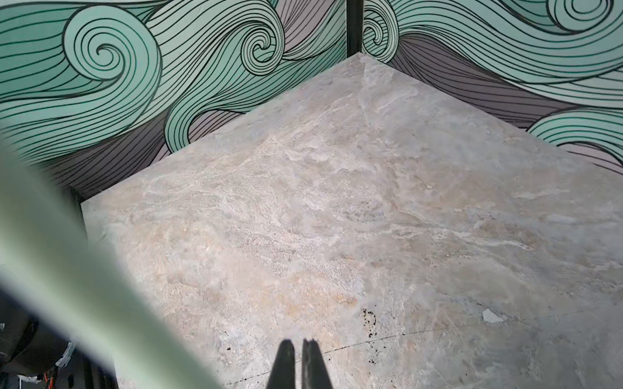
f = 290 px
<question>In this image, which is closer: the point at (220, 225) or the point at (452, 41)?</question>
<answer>the point at (220, 225)</answer>
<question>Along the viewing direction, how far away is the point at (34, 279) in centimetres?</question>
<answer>7.5 cm</answer>
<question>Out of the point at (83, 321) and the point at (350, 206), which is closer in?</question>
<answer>the point at (83, 321)</answer>
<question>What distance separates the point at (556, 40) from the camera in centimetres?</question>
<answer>45.5 cm</answer>
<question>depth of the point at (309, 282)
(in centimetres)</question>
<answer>39.6 cm</answer>
